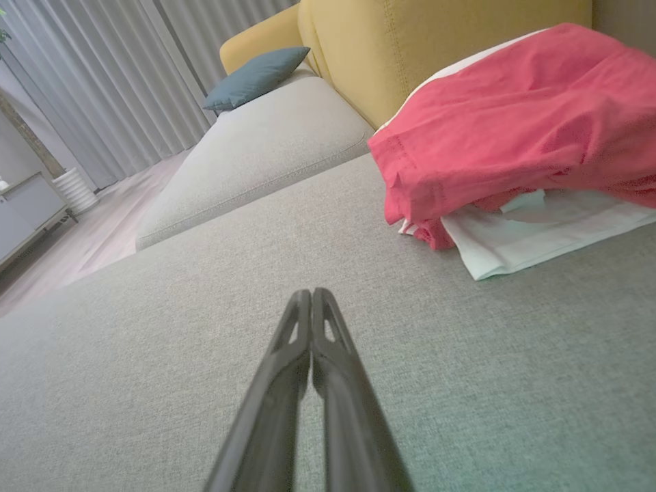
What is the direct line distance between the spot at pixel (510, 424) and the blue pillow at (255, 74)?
176 centimetres
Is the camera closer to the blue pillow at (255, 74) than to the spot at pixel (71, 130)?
yes
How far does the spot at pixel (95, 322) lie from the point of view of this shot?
32 centimetres
